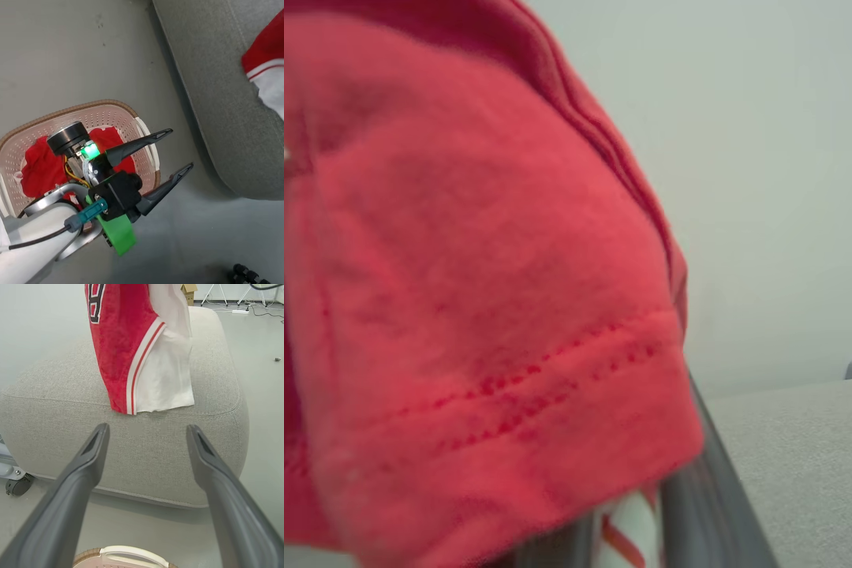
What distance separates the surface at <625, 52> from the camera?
About 627 mm.
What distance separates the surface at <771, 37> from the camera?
About 678 mm.
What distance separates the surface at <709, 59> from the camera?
About 662 mm.
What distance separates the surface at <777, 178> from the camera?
About 761 mm.
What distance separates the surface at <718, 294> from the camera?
About 796 mm.
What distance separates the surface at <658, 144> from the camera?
About 680 mm.
